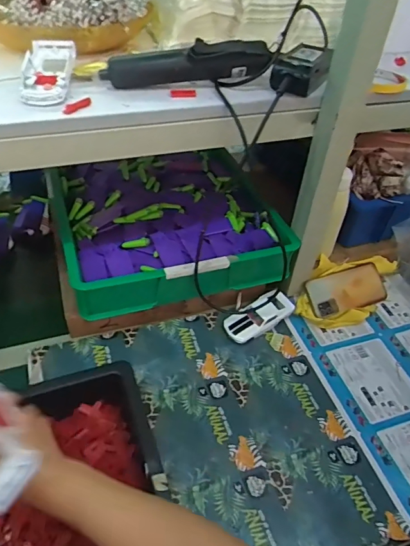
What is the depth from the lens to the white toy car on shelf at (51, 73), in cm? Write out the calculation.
Edges: (46, 40), (46, 106)
True size across the line of sight ~ 8.3 cm
Apparent size = 106 - 40 = 66 px
Focal length ~ 420 px
Depth = focal length * true size / apparent size = 420 * 8.3 / 66 = 52.8 cm
